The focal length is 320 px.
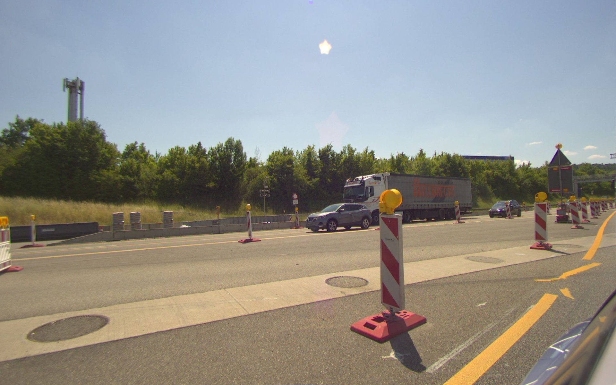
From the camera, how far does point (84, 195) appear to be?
41.8 meters

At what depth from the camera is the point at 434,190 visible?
29042 millimetres

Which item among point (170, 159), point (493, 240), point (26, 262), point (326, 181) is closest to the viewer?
point (26, 262)

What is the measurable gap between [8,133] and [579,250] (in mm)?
66540

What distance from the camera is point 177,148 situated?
5156 cm

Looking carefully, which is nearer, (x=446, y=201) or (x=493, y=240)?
(x=493, y=240)

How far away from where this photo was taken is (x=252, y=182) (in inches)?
2114

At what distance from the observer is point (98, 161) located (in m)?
43.3

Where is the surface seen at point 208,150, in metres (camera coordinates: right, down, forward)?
(-15.17, -5.82, 50.61)

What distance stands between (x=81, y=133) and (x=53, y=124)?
5.47 metres

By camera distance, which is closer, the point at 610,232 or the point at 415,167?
the point at 610,232

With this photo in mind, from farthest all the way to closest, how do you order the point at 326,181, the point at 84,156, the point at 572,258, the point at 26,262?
the point at 326,181
the point at 84,156
the point at 26,262
the point at 572,258

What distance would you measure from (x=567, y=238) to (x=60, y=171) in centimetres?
5140

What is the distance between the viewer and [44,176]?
40.7m

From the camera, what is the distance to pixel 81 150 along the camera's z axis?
4183 centimetres

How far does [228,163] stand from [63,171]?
74.0 feet

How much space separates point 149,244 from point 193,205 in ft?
112

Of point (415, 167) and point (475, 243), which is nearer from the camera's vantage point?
point (475, 243)

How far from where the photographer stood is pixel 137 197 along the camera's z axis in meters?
44.7

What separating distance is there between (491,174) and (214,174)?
64.2 m

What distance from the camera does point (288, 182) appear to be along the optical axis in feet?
173

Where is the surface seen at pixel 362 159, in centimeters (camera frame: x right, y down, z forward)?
(1037, -500, 5652)

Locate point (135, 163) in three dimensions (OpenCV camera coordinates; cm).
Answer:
(-2455, -354, 4634)
